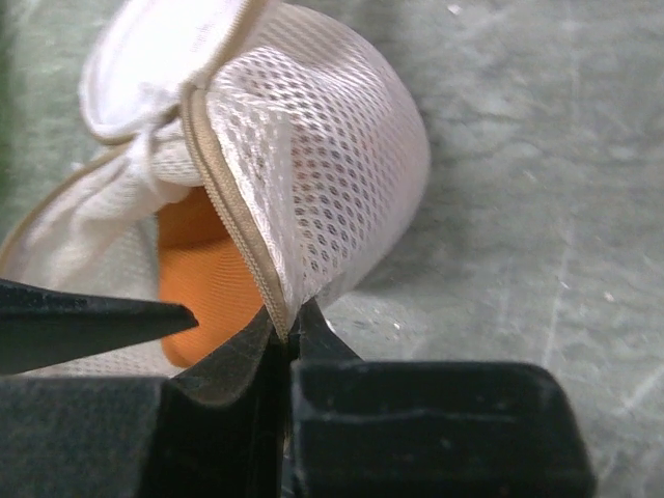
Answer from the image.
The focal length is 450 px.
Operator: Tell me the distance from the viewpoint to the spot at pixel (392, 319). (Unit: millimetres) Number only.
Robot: 253
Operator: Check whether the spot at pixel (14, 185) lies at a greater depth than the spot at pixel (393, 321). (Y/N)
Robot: Y
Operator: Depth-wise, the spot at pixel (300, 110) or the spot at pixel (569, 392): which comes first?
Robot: spot at pixel (300, 110)
